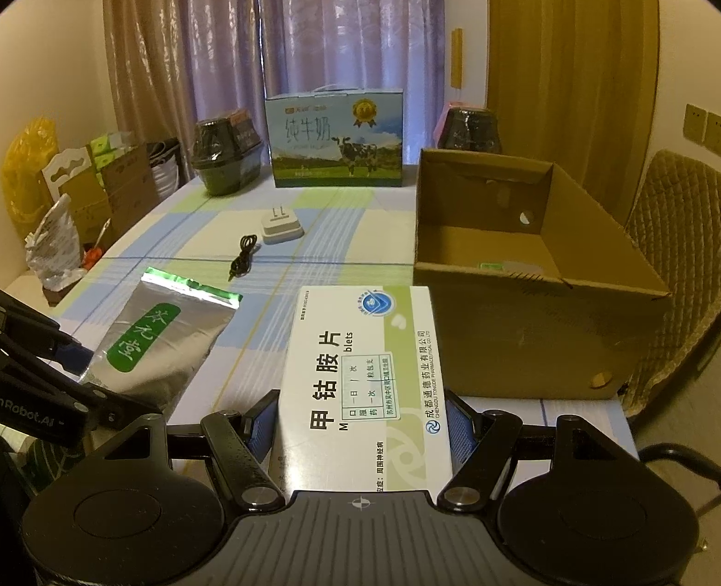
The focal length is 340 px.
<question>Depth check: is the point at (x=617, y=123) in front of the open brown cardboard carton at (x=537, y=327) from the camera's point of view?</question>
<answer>no</answer>
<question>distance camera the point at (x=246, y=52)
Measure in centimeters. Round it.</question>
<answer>127 centimeters</answer>
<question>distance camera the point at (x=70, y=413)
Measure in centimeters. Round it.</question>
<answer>9 centimeters</answer>
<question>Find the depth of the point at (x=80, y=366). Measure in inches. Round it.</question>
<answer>6 inches</answer>
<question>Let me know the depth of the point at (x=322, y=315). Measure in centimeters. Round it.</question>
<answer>16 centimeters</answer>
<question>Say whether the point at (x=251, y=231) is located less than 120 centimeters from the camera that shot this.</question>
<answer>yes</answer>
